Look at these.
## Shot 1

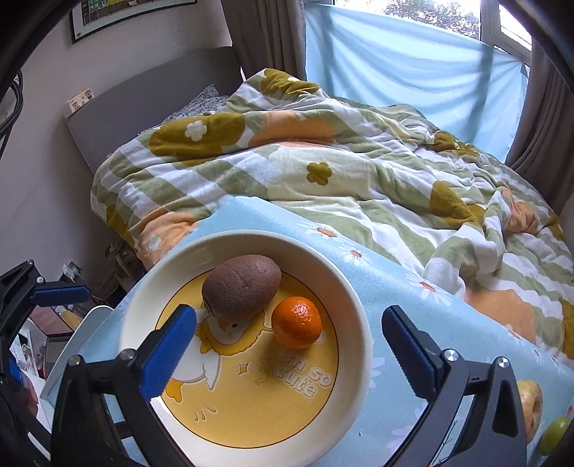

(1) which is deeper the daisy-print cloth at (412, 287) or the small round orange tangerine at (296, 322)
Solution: daisy-print cloth
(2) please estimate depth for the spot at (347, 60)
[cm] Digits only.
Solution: 91.5
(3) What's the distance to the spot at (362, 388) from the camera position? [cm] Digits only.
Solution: 10.9
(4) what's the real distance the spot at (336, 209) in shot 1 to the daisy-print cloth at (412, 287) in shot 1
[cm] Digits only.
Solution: 33.3
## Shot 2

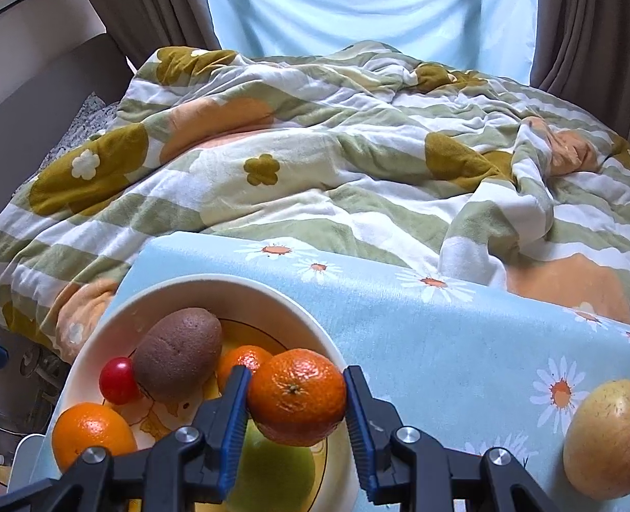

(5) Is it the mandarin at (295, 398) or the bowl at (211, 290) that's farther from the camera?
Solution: bowl
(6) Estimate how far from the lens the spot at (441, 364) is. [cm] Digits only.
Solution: 17.4
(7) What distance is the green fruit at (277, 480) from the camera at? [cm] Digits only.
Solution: 10.8
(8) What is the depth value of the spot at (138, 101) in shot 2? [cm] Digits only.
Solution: 71.9
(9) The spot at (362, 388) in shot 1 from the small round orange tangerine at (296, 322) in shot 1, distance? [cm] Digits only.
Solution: 6.2
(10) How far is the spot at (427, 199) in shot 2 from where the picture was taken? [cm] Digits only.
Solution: 51.4
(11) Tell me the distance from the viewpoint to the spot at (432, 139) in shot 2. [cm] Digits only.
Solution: 52.3
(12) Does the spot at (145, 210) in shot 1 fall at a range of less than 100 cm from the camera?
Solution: yes
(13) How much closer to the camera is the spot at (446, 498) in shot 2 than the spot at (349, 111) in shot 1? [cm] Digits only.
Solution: 54.7
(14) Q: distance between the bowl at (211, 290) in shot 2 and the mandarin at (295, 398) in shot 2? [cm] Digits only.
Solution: 11.4
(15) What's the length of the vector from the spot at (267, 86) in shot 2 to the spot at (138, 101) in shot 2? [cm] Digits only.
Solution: 41.0
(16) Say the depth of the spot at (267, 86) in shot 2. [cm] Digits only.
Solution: 62.6
